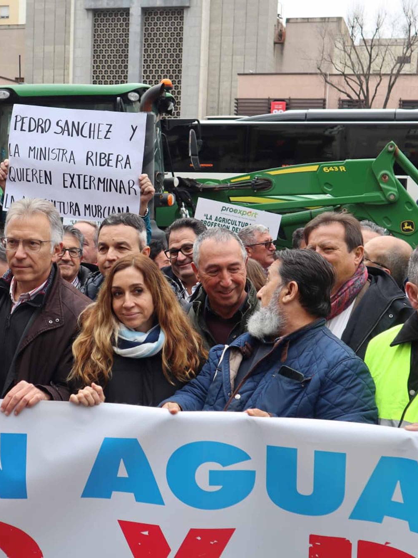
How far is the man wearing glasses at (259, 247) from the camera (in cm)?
610.9
